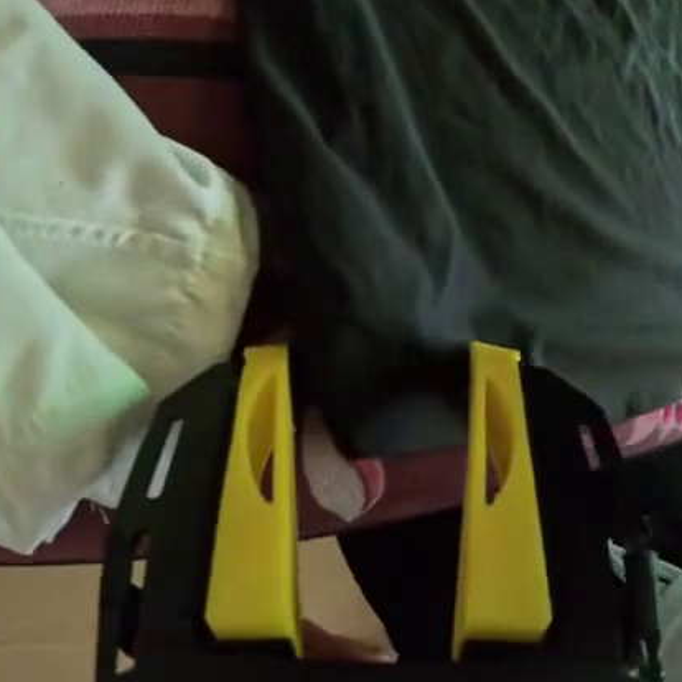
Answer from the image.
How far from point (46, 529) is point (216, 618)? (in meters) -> 0.084m.
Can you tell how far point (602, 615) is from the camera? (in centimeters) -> 5.7cm.
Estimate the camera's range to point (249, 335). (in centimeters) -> 15.5cm.
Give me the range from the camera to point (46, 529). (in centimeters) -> 11.4cm.
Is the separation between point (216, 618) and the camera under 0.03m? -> Nope.
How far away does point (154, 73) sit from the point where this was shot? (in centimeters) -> 13.5cm.
